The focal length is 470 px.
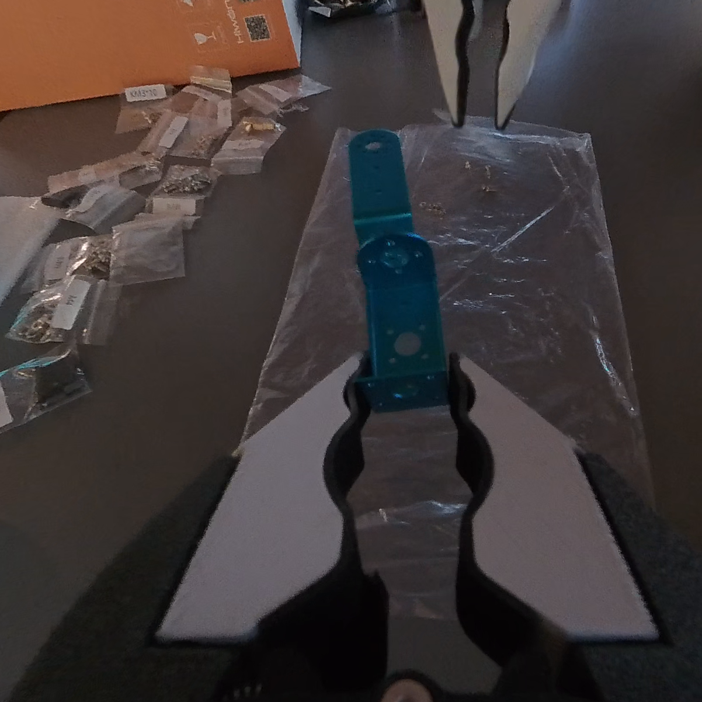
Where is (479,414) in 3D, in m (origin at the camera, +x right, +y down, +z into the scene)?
(0.029, 0.015, 0.102)

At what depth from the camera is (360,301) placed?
257 mm

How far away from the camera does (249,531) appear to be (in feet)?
0.253

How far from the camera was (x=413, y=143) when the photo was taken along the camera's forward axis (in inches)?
13.29

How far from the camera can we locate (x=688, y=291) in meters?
0.221

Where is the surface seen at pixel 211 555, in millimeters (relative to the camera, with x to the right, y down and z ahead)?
(-21, 33, 73)

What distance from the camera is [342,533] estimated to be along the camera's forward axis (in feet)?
0.245

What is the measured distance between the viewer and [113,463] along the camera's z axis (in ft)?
0.737

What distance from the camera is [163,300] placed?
0.285 m

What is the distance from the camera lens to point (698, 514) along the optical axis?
0.158 meters

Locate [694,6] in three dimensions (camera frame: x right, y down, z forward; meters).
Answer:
(0.289, -0.282, 0.392)

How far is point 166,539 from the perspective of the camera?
77mm
